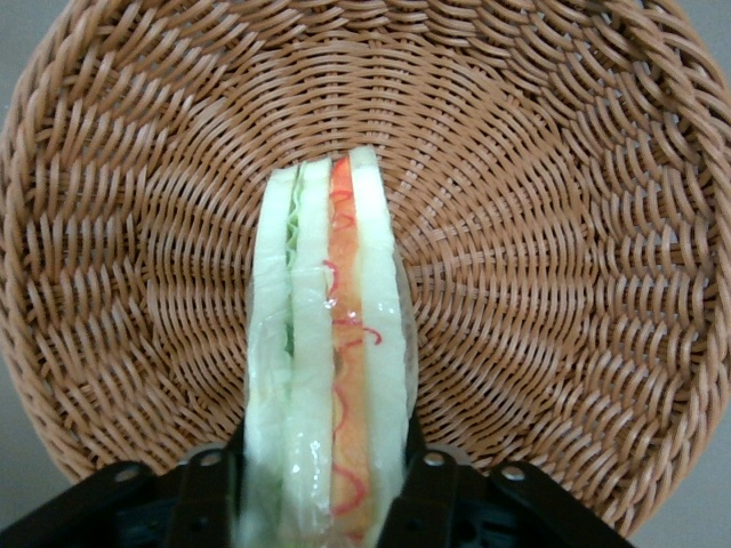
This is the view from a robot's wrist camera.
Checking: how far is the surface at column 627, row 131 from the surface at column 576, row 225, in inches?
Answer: About 1.7 in.
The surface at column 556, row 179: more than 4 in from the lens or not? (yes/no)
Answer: Yes
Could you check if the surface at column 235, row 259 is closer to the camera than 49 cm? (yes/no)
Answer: Yes
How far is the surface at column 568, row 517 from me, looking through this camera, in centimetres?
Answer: I'd say 9.2 cm.
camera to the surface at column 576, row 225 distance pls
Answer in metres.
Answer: 0.199 m.
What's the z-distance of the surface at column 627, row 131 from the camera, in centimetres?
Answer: About 17.1 cm from the camera.
